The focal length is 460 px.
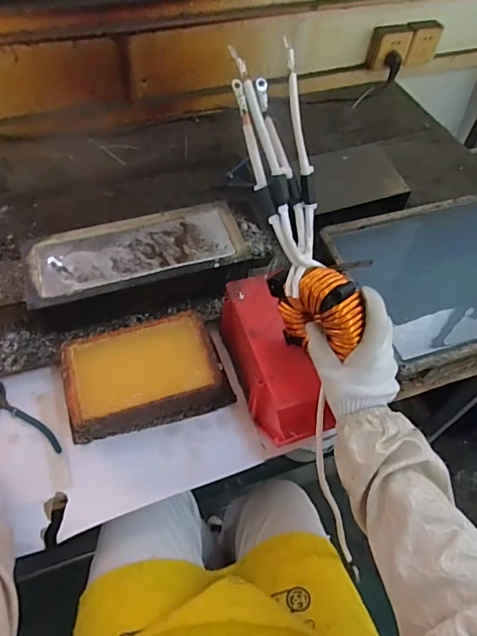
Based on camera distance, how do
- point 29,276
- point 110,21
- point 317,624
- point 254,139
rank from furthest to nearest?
point 110,21 → point 29,276 → point 317,624 → point 254,139

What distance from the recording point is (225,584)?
554 millimetres

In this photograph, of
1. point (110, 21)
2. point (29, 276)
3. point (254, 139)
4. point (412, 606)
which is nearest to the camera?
point (412, 606)

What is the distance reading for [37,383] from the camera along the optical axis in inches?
26.57

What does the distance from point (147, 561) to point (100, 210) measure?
2.002ft

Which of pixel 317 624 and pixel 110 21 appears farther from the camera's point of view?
pixel 110 21

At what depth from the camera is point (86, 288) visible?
682mm

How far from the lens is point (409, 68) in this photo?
3.933ft

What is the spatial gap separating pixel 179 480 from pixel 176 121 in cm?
82.5

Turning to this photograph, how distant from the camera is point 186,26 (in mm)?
970

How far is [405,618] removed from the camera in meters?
0.389

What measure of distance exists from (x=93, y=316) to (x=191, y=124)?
1.897 feet

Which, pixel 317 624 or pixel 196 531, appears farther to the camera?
pixel 196 531

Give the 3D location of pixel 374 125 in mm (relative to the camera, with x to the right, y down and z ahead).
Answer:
(335, -475, 1131)

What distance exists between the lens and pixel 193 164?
0.977 meters

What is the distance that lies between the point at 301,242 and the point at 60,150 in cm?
71.7

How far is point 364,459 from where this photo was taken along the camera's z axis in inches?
17.68

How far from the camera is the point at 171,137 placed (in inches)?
41.52

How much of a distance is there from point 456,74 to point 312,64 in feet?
1.849

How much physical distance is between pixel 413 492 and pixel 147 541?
376mm

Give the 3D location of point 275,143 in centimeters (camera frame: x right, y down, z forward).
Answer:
(3.9, -18.4, 48.2)

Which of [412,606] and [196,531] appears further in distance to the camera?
[196,531]

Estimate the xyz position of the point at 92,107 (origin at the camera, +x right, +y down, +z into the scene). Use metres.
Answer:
(-0.324, -0.468, 1.019)
